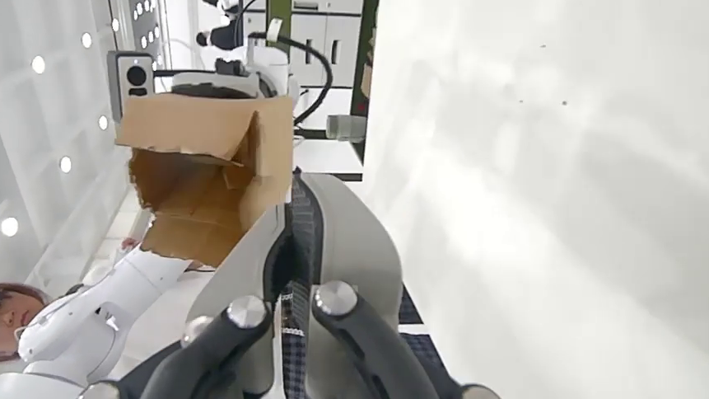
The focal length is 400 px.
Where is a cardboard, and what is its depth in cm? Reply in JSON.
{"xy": [196, 200], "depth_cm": 26.4}
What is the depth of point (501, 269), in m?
0.358
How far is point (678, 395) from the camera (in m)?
0.192
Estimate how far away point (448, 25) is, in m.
0.425
